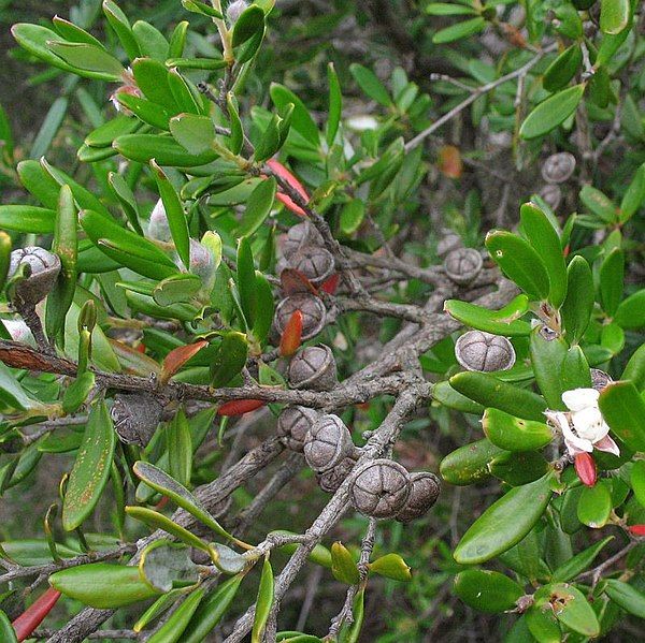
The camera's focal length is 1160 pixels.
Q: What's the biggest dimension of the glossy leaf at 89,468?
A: 1.7 centimeters or so.
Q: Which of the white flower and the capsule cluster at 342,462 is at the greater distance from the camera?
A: Farther: the capsule cluster
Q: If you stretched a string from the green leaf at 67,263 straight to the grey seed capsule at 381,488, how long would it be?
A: ~4.9 centimeters
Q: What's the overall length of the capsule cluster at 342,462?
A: 2.4 centimeters, roughly.
